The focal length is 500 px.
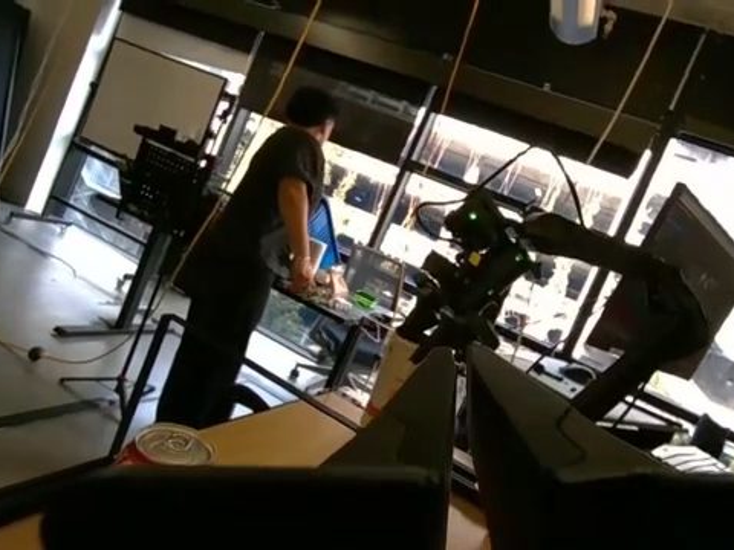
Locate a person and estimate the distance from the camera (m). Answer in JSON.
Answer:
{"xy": [246, 262], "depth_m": 1.582}

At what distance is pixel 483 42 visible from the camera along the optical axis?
3.528 m

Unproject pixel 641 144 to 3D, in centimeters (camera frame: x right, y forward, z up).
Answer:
(184.7, 317.6, 88.1)

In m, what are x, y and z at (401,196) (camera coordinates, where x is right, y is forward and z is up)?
(0.267, 3.730, 0.591)

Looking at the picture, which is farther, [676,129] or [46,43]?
[46,43]

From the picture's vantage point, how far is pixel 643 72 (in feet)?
10.358

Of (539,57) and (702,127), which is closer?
(702,127)

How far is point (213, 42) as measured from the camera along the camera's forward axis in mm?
4257

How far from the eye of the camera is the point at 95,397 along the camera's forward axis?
7.564ft

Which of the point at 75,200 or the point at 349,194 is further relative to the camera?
the point at 75,200

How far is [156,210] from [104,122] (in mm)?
1676

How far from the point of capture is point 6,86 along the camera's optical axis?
13.213 ft

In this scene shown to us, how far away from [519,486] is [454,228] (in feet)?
2.049

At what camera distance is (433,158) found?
3.659 metres

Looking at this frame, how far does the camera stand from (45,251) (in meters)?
3.926

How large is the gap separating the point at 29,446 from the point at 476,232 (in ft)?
6.233

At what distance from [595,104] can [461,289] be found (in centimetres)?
320.8

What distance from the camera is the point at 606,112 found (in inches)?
127.21
